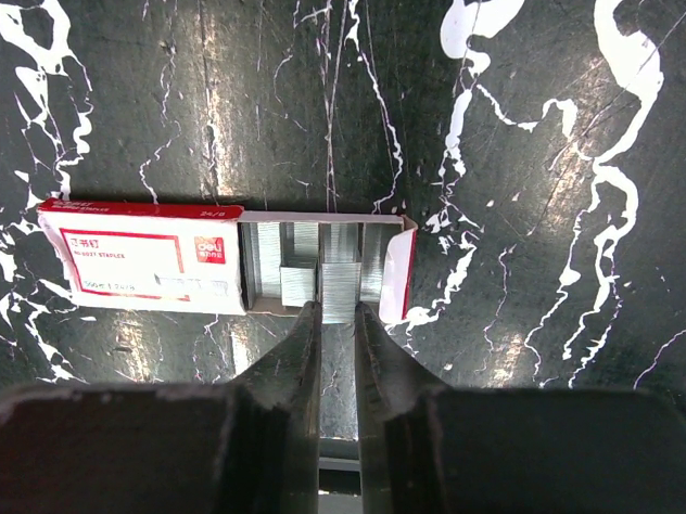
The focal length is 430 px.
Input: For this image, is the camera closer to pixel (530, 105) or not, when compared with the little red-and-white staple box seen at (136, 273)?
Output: Yes.
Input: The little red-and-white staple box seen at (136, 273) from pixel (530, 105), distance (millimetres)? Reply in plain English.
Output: The real-world distance between the little red-and-white staple box seen at (136, 273) and pixel (530, 105) is approximately 140 mm.
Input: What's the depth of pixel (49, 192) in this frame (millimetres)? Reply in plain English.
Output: The z-distance from the camera to pixel (49, 192) is 149 mm.
